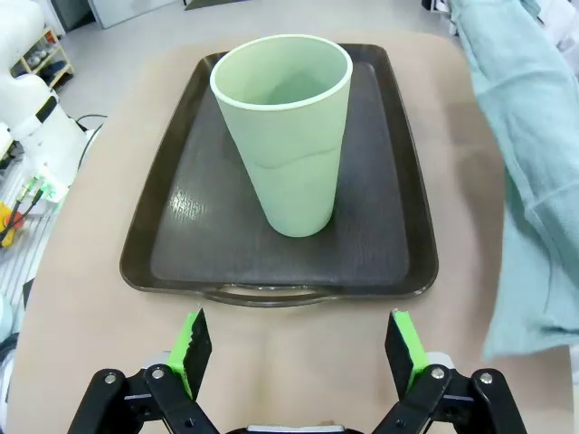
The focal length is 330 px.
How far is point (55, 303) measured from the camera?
11.54 inches

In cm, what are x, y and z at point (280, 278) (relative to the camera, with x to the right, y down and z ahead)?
(-1.2, 4.7, 28.4)

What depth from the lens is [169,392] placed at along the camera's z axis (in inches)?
3.17

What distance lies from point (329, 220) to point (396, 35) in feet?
1.357

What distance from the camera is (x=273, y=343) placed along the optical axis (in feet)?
0.846

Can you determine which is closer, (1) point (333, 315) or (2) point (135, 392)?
(2) point (135, 392)

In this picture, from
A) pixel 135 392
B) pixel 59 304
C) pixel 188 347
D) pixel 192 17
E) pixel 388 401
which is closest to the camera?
pixel 135 392

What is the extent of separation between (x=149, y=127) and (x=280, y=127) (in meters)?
0.328

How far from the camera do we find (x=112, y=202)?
0.358m

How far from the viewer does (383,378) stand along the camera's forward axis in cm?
23.3

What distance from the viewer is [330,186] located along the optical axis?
0.842ft

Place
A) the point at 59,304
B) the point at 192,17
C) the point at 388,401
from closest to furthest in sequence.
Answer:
the point at 388,401
the point at 59,304
the point at 192,17

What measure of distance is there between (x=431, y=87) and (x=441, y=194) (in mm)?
196

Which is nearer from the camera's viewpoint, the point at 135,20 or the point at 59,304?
the point at 59,304

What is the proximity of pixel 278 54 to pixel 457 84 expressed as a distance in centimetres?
33.6

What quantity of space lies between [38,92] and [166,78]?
0.817 feet

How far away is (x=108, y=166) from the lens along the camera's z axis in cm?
39.3

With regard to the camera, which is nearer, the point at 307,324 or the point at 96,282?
the point at 307,324

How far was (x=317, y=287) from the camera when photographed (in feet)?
0.894

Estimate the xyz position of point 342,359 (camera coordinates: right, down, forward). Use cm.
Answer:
(3.9, 10.7, 24.5)

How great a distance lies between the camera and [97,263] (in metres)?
0.315

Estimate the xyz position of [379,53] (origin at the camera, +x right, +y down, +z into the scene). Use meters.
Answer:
(0.123, -0.245, 0.417)

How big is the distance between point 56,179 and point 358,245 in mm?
587
